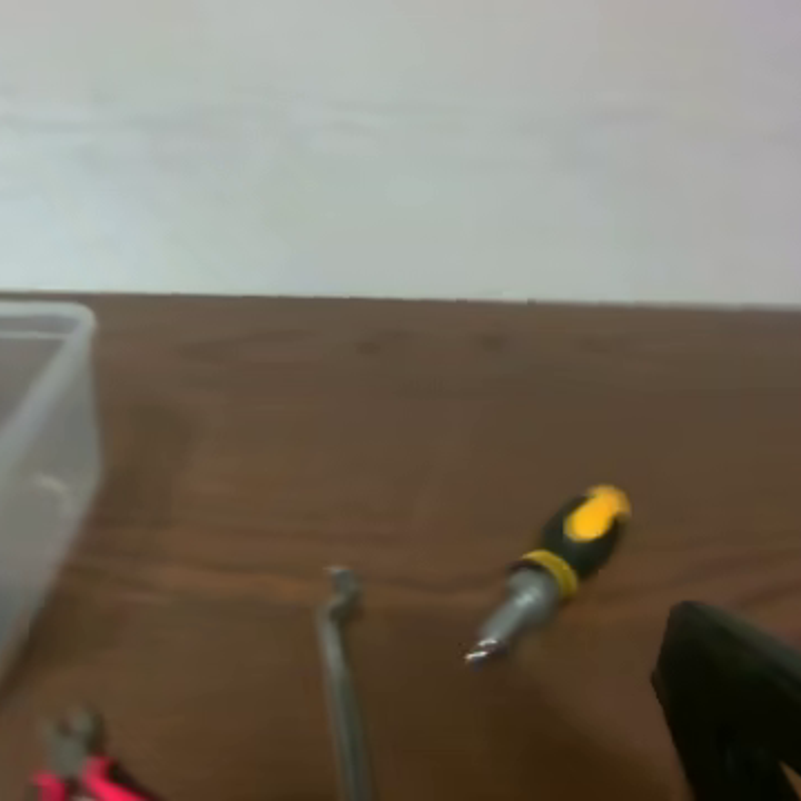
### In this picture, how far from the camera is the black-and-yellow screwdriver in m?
0.330 m

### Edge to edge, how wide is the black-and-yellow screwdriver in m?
0.026 m

